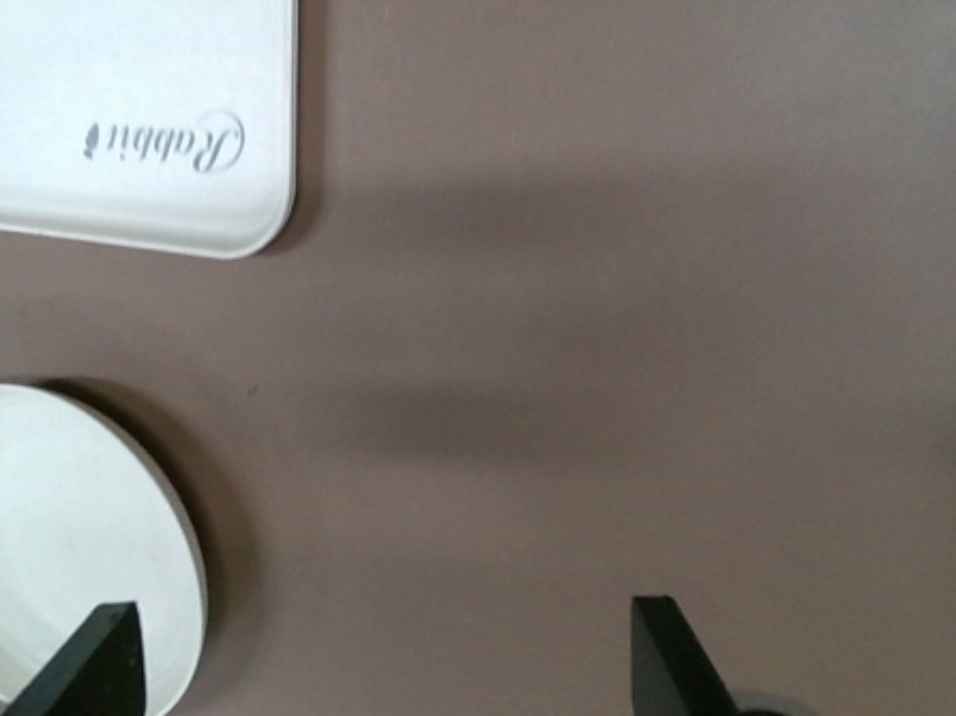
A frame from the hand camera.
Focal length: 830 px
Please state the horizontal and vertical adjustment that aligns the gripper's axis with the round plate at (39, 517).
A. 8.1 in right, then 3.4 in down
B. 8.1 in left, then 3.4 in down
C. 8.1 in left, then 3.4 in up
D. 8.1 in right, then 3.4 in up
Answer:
B. 8.1 in left, then 3.4 in down
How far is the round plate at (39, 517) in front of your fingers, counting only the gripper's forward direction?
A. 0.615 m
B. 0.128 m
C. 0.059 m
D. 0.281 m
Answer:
D. 0.281 m
